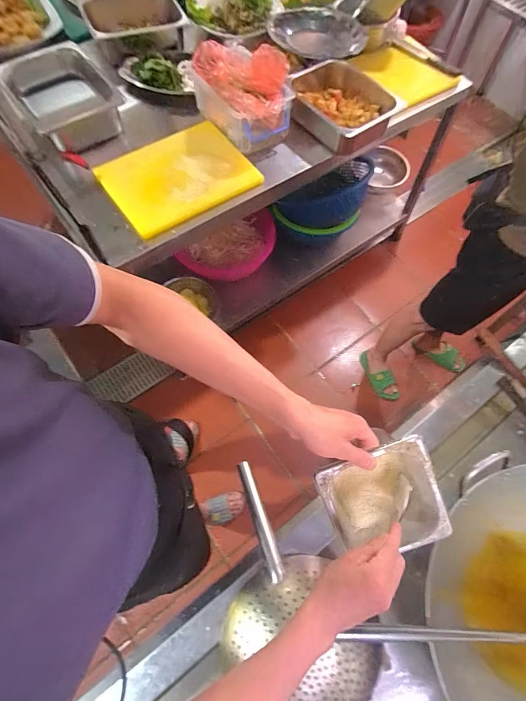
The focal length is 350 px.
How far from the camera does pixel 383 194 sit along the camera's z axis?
75.36 inches

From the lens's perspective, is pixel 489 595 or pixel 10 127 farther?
pixel 10 127

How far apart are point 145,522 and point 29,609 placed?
0.172 meters

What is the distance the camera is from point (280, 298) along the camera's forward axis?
178.1cm

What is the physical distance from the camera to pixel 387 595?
0.386m

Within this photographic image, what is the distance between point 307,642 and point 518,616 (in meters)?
0.487

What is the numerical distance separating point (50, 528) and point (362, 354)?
1594 mm

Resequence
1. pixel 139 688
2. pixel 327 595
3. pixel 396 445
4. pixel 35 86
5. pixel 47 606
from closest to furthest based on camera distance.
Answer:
pixel 47 606
pixel 327 595
pixel 396 445
pixel 139 688
pixel 35 86

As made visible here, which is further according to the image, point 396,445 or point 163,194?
point 163,194

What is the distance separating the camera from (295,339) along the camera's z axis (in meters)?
1.868

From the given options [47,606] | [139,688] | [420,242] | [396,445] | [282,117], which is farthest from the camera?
[420,242]

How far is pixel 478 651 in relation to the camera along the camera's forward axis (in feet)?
1.827

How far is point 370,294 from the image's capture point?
252.1 cm

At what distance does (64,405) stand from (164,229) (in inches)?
31.25

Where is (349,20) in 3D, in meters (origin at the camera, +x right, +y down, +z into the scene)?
(0.312, -1.142, 1.279)

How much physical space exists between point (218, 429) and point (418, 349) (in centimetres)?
111.3

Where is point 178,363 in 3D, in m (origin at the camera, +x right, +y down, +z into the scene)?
(-0.104, 0.021, 0.457)

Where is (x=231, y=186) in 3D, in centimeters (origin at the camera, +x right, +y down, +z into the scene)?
(-8.3, -47.8, 108.4)

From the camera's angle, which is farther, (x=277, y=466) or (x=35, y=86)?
(x=277, y=466)

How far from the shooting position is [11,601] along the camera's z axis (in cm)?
22.2

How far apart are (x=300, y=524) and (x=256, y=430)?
91.8 cm

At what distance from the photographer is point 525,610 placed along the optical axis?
56.6cm

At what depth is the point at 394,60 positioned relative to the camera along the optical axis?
141.9 cm
